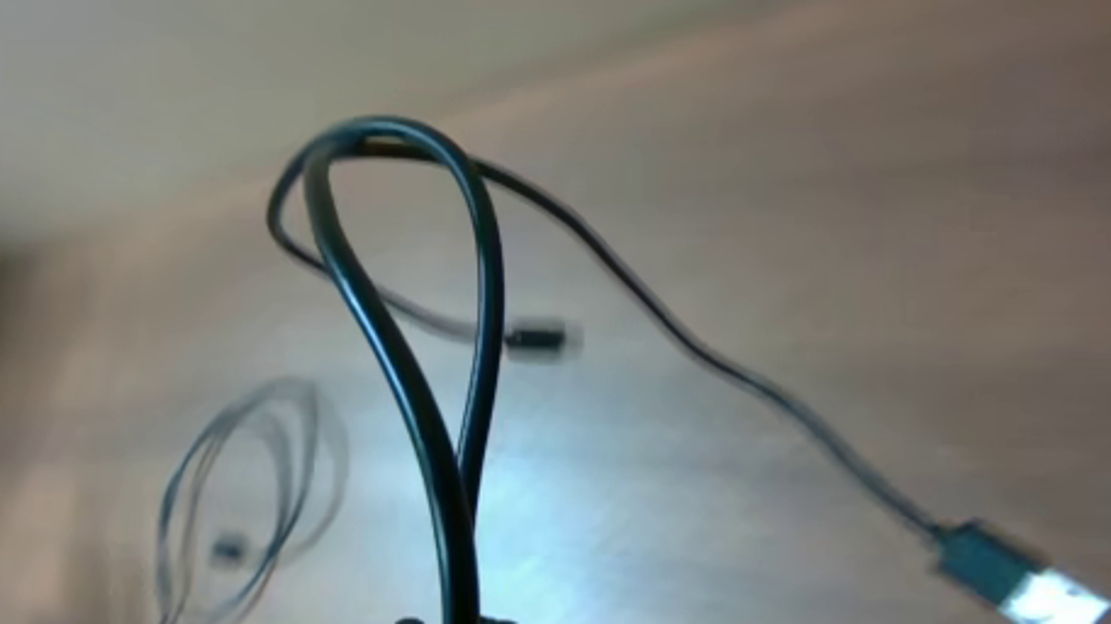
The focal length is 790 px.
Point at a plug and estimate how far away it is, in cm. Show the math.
Position in the image: (1041, 600)
Edges: (1001, 613), (1035, 556)
Apparent size = √((1035 − 1001)² + (613 − 556)²) = 66 px
True size ≈ 2.0 cm
Depth = focal length × true size ÷ apparent size = 790 × 2.0 ÷ 66 = 23.9 cm
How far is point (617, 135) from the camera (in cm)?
40.8
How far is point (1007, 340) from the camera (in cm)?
26.6
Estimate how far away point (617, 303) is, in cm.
37.3
